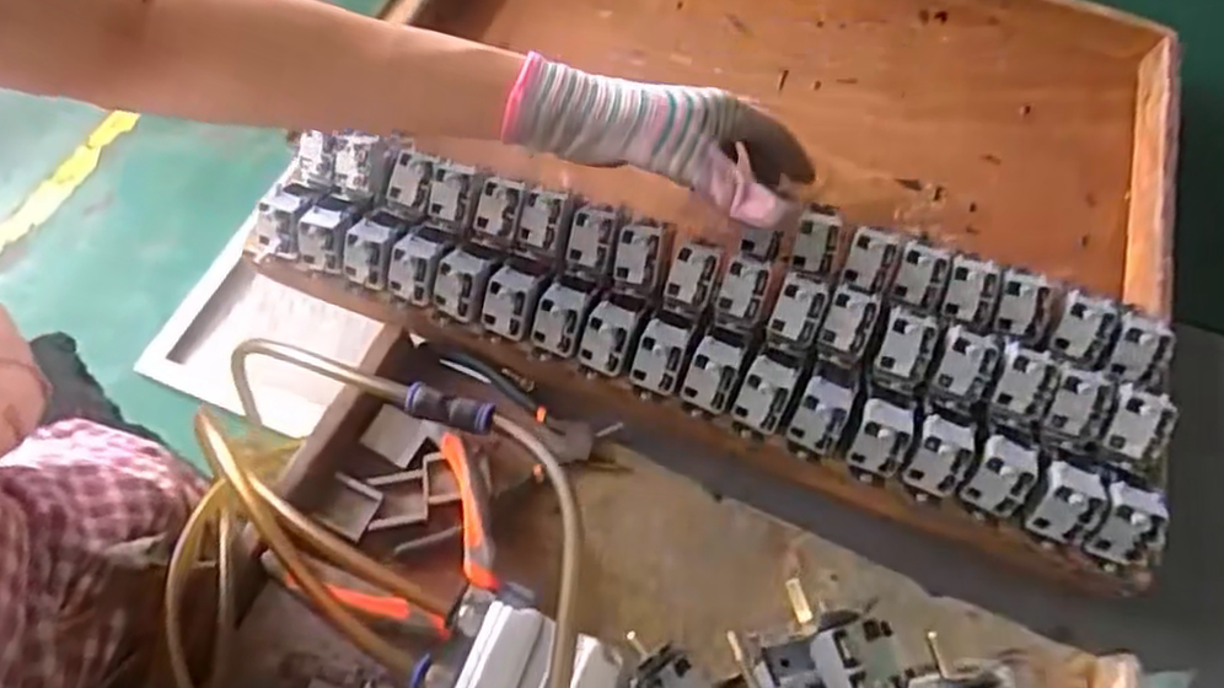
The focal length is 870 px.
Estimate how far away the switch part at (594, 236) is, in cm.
46.6
